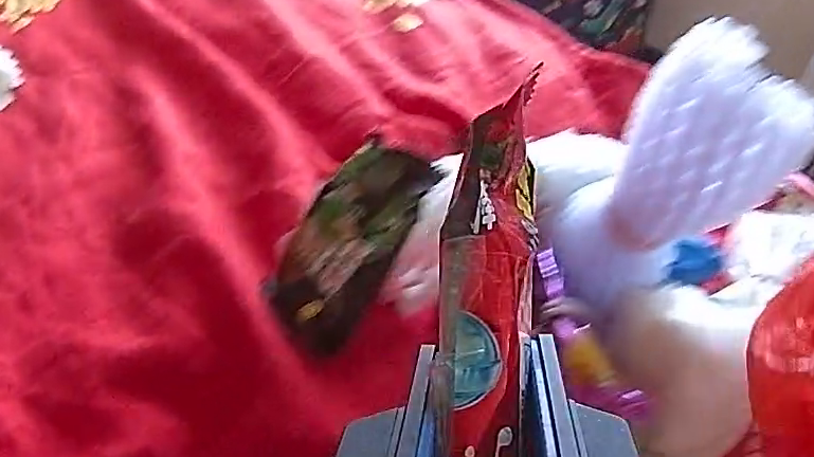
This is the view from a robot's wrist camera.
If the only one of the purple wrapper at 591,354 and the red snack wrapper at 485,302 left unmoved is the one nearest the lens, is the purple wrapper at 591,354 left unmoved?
No.
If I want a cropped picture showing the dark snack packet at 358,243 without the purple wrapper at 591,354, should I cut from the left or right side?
Right.
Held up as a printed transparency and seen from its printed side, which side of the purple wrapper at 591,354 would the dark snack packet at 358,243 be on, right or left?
Left.
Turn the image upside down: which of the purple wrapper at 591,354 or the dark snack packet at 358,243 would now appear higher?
The purple wrapper.
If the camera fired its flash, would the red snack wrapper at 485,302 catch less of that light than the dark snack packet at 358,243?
No.
